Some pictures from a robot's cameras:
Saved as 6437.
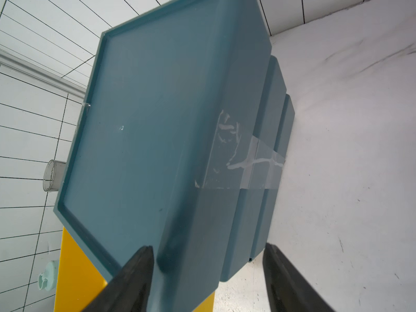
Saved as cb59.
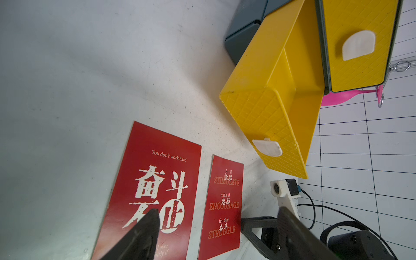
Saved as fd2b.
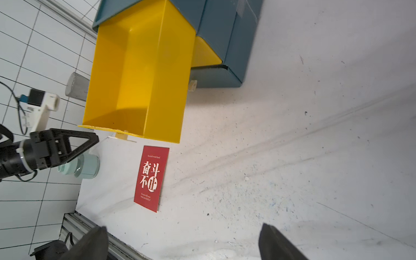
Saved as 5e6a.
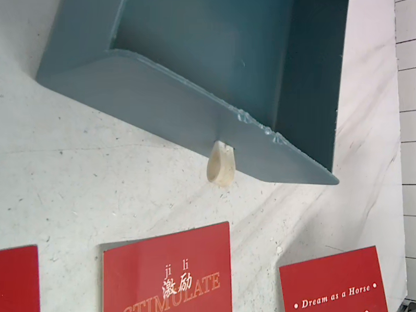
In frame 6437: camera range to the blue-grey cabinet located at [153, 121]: 133mm
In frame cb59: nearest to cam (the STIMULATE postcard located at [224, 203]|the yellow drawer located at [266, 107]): the yellow drawer
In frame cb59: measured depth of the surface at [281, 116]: 145mm
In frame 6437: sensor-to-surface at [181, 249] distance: 99mm
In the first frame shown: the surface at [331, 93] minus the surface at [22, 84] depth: -281mm
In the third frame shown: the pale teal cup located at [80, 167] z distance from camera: 559mm
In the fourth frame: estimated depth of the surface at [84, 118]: 180mm
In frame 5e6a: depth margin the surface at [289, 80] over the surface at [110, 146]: 105mm
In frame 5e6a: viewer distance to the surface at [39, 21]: 167mm
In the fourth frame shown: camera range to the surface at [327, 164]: 253mm
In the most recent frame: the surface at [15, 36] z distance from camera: 160mm
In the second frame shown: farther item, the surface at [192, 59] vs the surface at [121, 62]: the surface at [192, 59]
